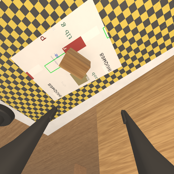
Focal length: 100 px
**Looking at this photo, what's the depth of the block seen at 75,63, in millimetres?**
~202 millimetres

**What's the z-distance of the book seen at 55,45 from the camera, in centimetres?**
~22.5 centimetres

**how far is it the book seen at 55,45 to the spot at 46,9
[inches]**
~2.5 inches

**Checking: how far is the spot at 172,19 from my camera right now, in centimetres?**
~19.2 centimetres

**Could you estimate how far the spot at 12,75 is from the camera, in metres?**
~0.282 metres

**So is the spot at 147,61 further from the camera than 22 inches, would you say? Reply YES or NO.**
NO

